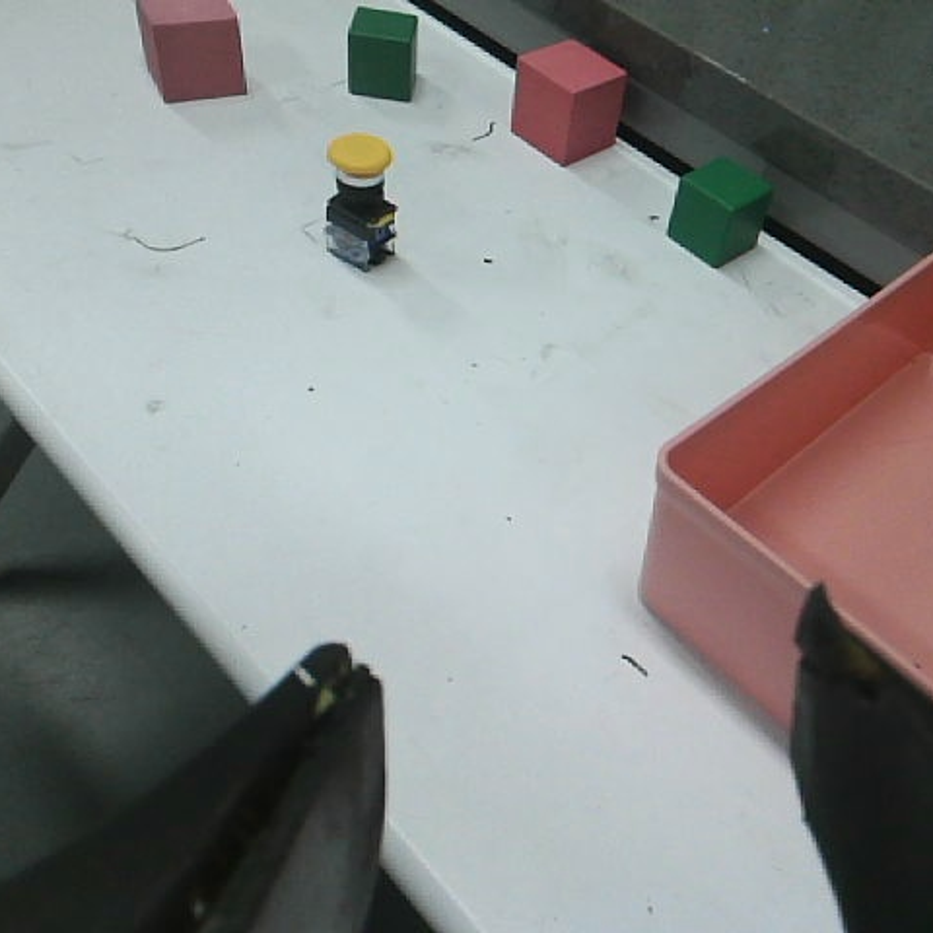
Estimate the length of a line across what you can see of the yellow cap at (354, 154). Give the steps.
Physical span ≈ 3.6 cm
Edges: (329, 151), (391, 159)
Span in pixels = √((391 − 329)² + (159 − 151)²) = 63 px
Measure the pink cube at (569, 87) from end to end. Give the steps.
Physical span ≈ 9.2 cm
Edges: (561, 162), (575, 42)
Span in pixels = √((575 − 561)² + (162 − 42)²) = 121 px
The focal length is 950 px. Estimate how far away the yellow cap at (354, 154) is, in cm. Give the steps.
Distance from the camera = focal length × physical span ÷ span in pixels = 950 × 3.6 ÷ 63 = 54.3 cm
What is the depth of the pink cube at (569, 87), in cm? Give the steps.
Distance from the camera = focal length × physical span ÷ span in pixels = 950 × 9.2 ÷ 121 = 72.2 cm
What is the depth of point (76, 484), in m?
0.483
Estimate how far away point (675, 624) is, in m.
0.460
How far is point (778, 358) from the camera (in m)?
0.616
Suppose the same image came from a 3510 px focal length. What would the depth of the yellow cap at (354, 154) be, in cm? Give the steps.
Distance from the camera = focal length × physical span ÷ span in pixels = 3510 × 3.6 ÷ 63 = 200.6 cm
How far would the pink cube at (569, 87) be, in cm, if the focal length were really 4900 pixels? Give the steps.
Distance from the camera = focal length × physical span ÷ span in pixels = 4900 × 9.2 ÷ 121 = 372.6 cm
